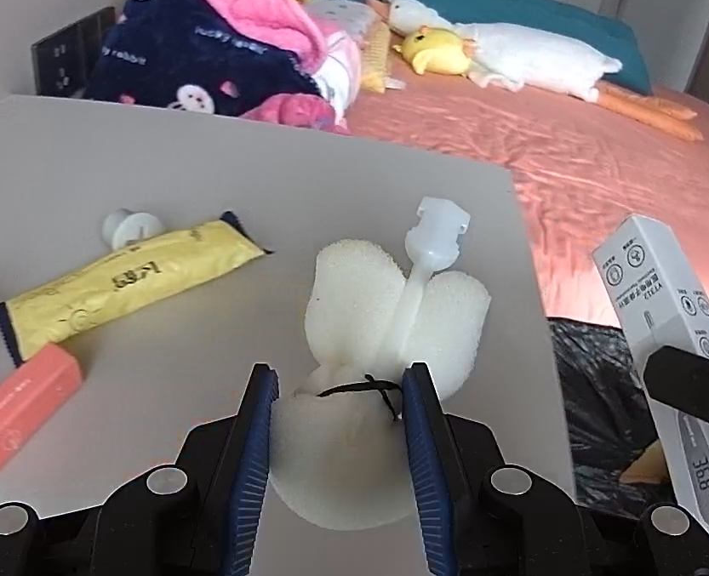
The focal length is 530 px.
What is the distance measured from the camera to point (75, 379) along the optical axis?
0.211m

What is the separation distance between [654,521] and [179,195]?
13.01 inches

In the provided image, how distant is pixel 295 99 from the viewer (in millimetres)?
512

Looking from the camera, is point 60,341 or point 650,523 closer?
point 650,523

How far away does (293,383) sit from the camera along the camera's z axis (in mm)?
243

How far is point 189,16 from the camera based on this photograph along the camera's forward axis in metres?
0.510

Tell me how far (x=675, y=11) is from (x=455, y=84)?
3.416 metres

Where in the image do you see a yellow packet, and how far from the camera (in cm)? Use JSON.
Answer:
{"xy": [128, 288], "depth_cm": 23.9}

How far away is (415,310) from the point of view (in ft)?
0.447

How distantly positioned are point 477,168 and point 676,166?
46.51 inches

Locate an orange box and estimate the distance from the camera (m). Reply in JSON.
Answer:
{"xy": [22, 418], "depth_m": 0.183}

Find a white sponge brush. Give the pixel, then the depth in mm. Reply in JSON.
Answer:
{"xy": [384, 319], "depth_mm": 133}

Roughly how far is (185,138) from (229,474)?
1.191 feet

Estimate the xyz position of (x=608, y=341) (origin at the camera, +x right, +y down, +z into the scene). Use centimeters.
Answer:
(23.1, 5.1, 43.9)

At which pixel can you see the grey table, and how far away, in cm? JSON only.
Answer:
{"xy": [84, 167], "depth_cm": 34.4}

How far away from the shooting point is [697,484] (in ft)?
0.449

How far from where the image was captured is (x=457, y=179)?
1.325 ft

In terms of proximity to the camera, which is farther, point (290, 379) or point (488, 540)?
point (290, 379)

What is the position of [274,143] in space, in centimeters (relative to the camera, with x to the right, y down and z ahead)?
(-6.3, -11.4, 40.1)

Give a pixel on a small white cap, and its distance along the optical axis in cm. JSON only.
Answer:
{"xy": [123, 226], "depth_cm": 26.3}

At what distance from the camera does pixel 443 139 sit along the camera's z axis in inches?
43.16

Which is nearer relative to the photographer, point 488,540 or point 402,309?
point 488,540
